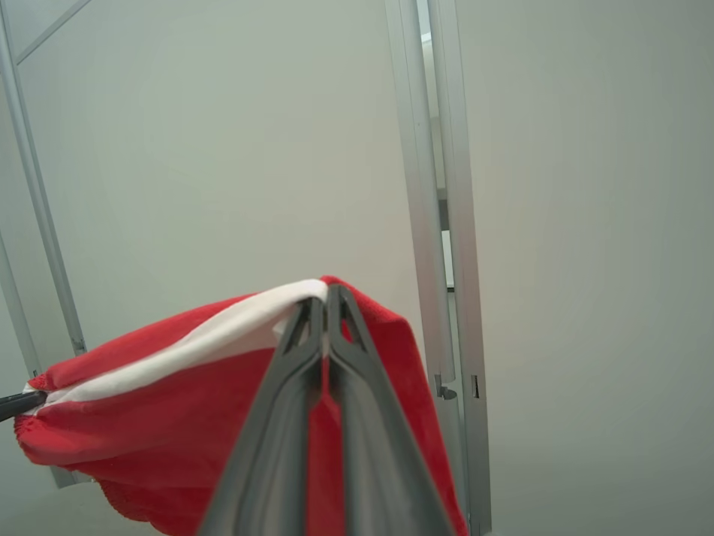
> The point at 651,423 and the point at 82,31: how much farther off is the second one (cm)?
Around 12.7 centimetres deeper.
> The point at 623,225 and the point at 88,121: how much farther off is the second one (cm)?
Around 20.8 centimetres deeper.
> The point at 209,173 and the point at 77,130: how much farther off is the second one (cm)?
Around 8.1 centimetres deeper.
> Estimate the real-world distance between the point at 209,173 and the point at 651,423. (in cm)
That's roughly 64.6 centimetres.
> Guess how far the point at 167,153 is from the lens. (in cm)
Its depth is about 56.0 centimetres.
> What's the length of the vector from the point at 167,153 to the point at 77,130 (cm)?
My estimate is 23.6 centimetres.
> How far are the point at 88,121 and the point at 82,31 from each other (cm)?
Somewhere around 15.0 centimetres.
